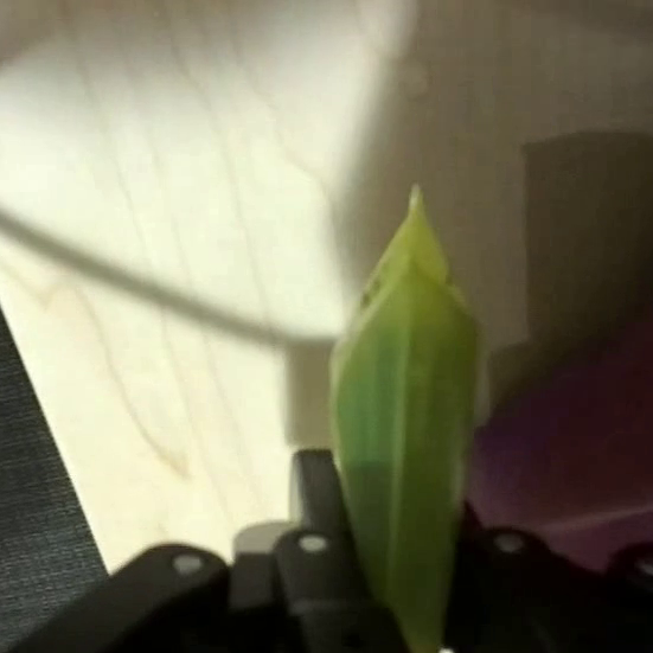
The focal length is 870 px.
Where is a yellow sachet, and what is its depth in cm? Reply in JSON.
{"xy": [404, 402], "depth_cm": 12.8}
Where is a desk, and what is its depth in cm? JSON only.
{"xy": [184, 402], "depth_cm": 20.3}
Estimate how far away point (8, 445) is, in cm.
112.2
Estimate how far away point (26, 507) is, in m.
1.17
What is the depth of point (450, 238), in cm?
18.3
